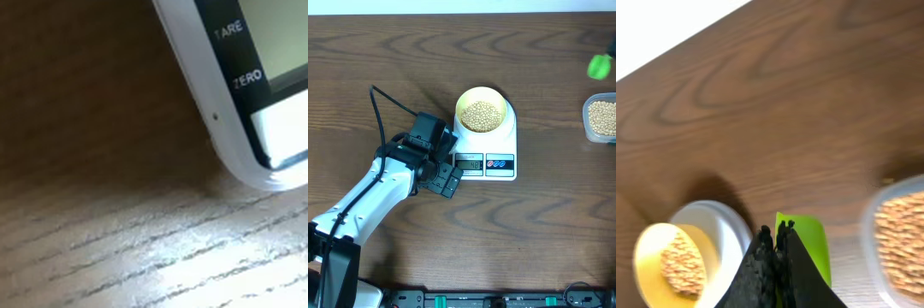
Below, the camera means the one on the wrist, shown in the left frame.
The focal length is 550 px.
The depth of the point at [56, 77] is 12 centimetres.
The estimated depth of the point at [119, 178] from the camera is 13 centimetres.
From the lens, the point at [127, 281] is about 14 centimetres away.
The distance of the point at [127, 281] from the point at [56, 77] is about 5 centimetres.
